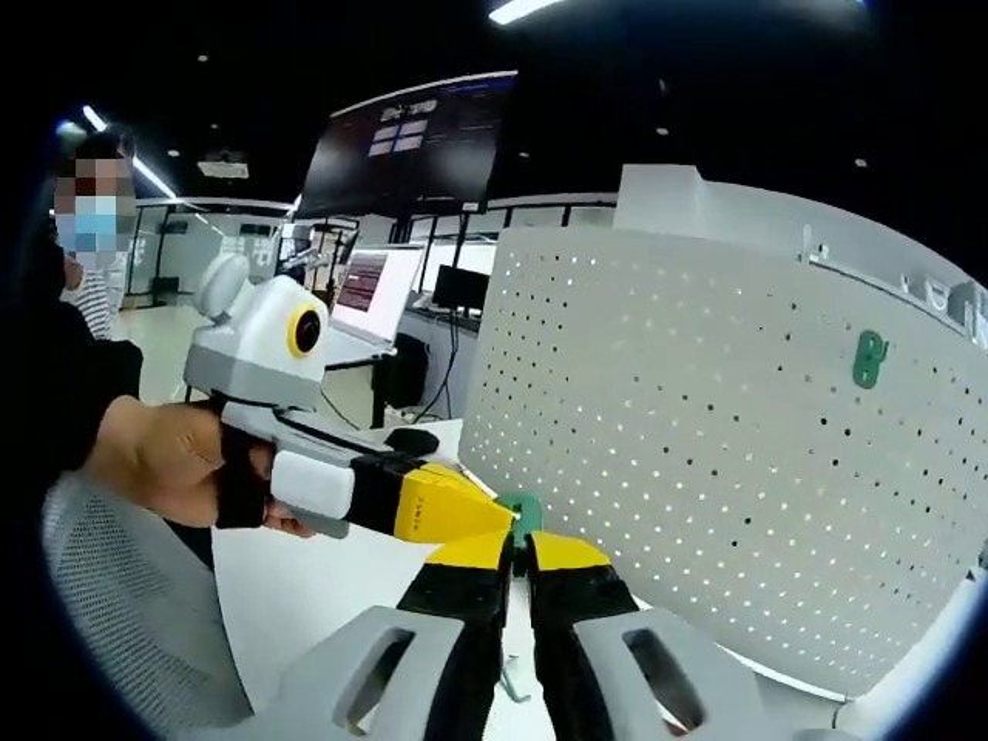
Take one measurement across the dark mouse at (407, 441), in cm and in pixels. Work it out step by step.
Real size ≈ 8.7 cm
Edge pixels: (386, 438), (437, 445)
Size in the image = sqrt((437 - 386)^2 + (445 - 438)^2) = 51 px
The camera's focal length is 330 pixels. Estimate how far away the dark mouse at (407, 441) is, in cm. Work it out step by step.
Depth = focal length * real size / size in the image = 330 * 8.7 / 51 = 56.3 cm
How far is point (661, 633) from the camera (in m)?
0.04
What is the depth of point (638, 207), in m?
2.48
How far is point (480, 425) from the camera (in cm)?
46.4
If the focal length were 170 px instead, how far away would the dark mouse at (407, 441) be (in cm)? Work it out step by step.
Depth = focal length * real size / size in the image = 170 * 8.7 / 51 = 29.0 cm
